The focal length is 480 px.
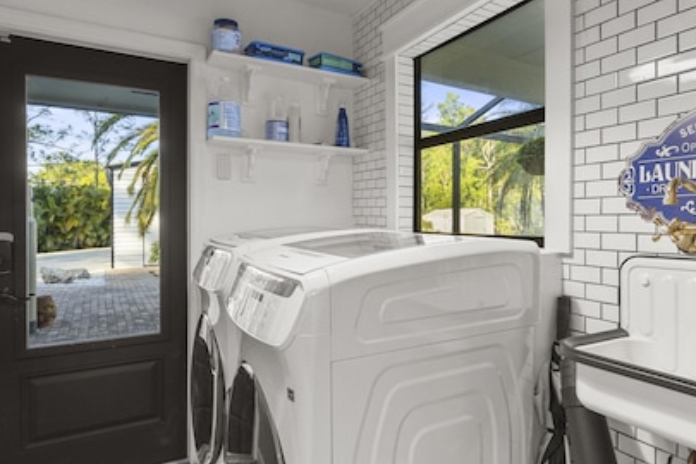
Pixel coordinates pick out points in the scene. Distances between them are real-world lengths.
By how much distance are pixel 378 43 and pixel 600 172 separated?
1.74 meters

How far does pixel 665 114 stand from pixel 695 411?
2.85ft

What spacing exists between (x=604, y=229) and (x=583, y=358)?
58 centimetres

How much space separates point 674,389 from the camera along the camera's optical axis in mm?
987

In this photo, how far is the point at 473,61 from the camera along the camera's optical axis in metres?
2.47

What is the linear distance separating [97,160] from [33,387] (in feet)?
3.85

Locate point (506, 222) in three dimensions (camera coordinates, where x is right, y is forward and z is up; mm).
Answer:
(761, 2269, 46)

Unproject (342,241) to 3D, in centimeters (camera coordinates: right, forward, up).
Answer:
(-1, 179, -3)

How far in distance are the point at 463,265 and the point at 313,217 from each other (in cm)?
178

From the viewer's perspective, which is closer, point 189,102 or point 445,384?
point 445,384

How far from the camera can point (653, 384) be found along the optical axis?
3.35ft

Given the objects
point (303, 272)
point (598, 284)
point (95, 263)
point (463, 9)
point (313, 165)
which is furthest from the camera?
point (313, 165)

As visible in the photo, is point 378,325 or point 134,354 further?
point 134,354

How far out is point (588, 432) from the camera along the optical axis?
131 cm

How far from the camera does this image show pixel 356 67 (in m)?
3.02

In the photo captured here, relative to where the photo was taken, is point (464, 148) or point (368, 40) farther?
point (368, 40)

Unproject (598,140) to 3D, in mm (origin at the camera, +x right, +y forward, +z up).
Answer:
(860, 1600, 314)

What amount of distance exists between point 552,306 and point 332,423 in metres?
0.93

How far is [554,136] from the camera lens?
1.75 m

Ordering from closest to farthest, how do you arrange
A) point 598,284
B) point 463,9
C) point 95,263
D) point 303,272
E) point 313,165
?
point 303,272 → point 598,284 → point 463,9 → point 95,263 → point 313,165

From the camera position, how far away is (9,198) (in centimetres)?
240

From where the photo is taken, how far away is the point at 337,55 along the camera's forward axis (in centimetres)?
310

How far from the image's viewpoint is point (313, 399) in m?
1.20
